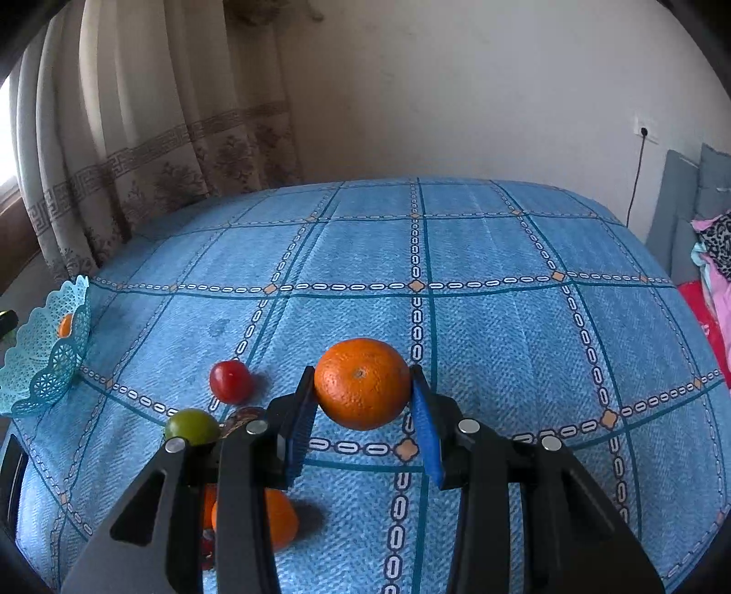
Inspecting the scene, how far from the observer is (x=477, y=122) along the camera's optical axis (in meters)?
0.81

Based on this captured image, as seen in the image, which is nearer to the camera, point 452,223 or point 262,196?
point 452,223

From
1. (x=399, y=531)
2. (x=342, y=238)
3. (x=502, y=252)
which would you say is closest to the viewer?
(x=399, y=531)

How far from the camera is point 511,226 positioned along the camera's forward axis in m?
0.27

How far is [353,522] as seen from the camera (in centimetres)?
10.5

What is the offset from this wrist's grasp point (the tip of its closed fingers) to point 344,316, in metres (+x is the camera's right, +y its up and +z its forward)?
(-0.015, 0.025, 0.081)

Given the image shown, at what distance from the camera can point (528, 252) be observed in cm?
23.5

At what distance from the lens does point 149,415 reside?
0.496 ft

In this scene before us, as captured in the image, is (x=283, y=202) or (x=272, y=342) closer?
(x=272, y=342)

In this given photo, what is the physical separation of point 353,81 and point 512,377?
1.06 metres

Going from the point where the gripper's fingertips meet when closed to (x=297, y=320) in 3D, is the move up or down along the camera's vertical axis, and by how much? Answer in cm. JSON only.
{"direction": "up", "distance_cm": 2.3}

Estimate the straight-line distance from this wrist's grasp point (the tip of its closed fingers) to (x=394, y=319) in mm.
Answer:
79

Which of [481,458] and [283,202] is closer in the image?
[481,458]

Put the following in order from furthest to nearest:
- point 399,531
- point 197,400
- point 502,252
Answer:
point 502,252, point 197,400, point 399,531

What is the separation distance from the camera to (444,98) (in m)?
0.78

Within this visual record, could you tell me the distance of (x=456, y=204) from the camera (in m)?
0.33

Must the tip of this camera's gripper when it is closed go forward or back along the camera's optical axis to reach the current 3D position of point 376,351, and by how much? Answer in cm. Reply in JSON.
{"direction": "back", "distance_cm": 2.2}

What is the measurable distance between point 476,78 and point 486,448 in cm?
109.9

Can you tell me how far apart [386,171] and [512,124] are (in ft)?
1.74

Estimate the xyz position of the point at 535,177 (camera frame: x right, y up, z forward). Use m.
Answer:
(0.674, 0.488, 0.876)

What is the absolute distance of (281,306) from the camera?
225mm

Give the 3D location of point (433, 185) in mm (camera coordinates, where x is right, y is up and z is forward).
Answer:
(108, 178, 397)

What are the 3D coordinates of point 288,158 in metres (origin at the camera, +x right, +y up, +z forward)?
(-0.290, 0.559, 0.976)

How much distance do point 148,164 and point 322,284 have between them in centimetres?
55.7

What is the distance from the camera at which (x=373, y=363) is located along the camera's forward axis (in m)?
0.10

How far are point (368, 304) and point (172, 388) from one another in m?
0.17

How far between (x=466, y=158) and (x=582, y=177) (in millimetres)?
520
